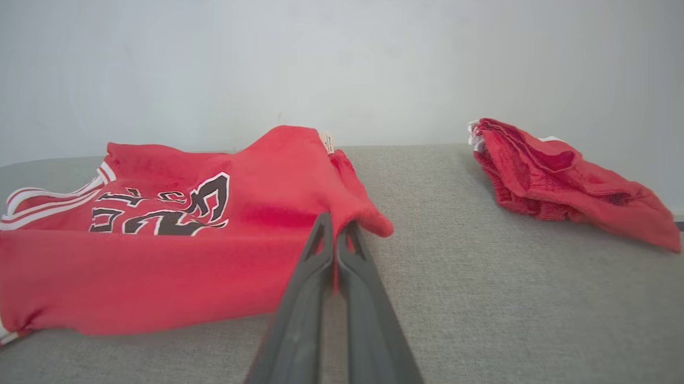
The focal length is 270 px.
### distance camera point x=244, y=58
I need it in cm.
It's 49.4 cm away.

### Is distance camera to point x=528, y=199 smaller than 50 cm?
Yes

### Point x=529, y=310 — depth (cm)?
I'd estimate 17.7 cm.

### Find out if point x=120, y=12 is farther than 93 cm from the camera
No

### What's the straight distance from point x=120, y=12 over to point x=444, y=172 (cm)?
About 60.1 cm, straight-line.

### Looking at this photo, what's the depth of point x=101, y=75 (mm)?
Depth: 523 mm.

